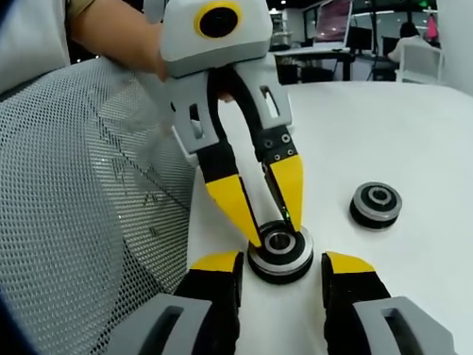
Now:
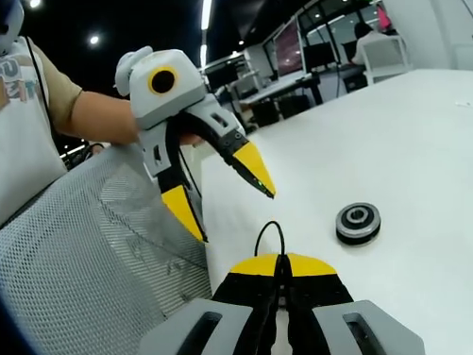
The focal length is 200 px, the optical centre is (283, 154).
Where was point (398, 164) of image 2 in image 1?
[421, 162]
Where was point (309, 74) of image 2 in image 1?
[347, 48]
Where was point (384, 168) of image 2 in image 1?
[407, 160]
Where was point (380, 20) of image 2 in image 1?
[429, 29]
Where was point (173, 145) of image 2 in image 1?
moved
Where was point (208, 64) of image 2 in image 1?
hidden
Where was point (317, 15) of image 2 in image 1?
[367, 2]
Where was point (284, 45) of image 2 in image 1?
[330, 14]
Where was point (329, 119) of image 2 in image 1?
[358, 98]
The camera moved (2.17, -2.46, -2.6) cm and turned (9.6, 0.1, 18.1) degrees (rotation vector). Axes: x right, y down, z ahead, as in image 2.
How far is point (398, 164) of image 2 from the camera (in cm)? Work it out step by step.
Match in image 1: (421, 162)
Lens distortion: too large to triangulate
Estimated depth ≈ 24.1 cm
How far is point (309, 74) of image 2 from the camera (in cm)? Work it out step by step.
Match in image 1: (347, 48)
Lens distortion: too large to triangulate
Estimated depth ≈ 68.1 cm
